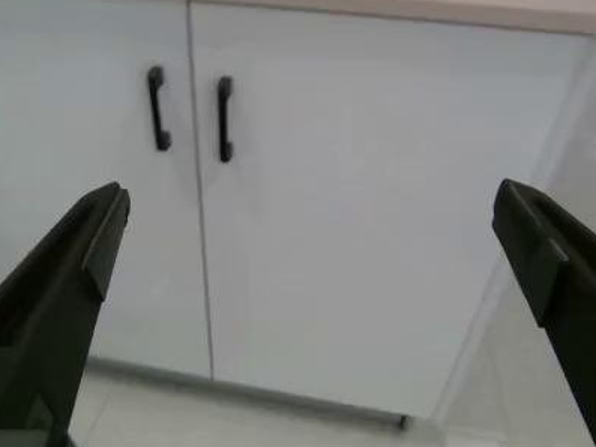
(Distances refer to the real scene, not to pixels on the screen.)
* **Euclidean distance pixel [478, 294] to pixel [221, 434]:** 55 cm
* **camera distance pixel [503, 380] minus pixel [478, 294]:** 34 cm
* **pixel [332, 96] to pixel [219, 435] straight line:** 68 cm
